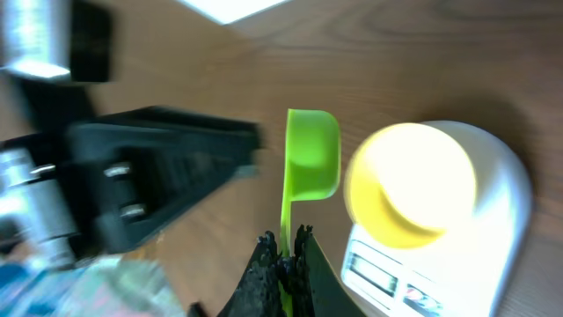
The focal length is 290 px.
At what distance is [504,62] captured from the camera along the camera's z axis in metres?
0.295

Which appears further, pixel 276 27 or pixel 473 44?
pixel 276 27

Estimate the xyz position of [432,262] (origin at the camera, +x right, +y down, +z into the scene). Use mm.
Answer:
(154, 106, 283)

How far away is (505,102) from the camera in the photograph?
28.7 centimetres

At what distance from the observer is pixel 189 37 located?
880 mm

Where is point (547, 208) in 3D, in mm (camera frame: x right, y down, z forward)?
(234, 45, 246)

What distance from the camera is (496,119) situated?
0.290m

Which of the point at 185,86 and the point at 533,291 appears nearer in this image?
the point at 533,291

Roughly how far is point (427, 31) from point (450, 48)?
48mm

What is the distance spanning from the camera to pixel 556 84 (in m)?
0.260

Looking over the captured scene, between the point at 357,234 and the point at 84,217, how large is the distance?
0.993 ft

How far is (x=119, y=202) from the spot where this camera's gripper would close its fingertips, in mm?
83

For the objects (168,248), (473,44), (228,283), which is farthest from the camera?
(168,248)

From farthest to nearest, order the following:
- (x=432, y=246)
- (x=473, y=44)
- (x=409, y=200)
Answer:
(x=473, y=44) > (x=409, y=200) > (x=432, y=246)

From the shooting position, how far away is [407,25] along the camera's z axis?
0.396 metres

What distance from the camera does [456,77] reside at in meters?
0.330

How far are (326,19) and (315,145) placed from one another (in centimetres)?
50.2

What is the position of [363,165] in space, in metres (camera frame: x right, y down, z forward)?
(0.093, 0.009, 0.312)

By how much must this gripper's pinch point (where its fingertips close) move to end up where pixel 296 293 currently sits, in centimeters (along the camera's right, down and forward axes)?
(0.4, -0.4, -3.0)

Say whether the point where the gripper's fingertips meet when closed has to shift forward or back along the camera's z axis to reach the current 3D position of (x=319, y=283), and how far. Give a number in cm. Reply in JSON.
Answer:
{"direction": "back", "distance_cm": 3.0}

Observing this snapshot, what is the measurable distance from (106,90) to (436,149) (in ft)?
2.736

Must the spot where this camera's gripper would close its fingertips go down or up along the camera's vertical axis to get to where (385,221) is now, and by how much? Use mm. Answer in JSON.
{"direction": "down", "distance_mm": 33}

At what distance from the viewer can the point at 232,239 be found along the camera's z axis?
0.617 metres

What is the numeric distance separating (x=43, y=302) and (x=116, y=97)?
0.629 m

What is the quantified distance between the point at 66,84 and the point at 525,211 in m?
0.350

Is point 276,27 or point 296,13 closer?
point 296,13

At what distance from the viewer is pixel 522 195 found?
24.1 centimetres
